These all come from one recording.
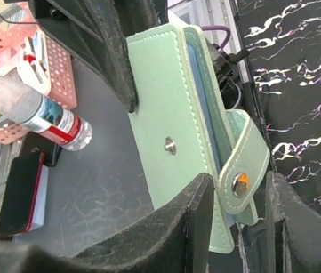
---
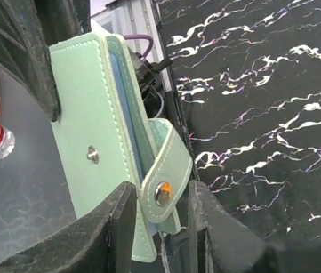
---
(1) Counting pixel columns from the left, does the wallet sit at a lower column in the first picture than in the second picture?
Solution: no
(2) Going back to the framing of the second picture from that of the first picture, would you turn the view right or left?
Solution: right
